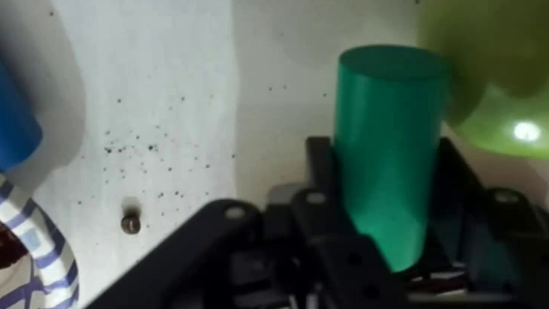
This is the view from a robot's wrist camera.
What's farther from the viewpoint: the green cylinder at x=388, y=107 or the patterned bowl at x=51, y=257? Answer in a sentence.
The patterned bowl is farther.
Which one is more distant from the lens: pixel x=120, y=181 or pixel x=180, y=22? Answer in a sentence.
Pixel x=120, y=181 is the farther one.
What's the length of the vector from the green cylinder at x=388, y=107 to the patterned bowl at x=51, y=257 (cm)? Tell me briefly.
Close to 13.3 cm.
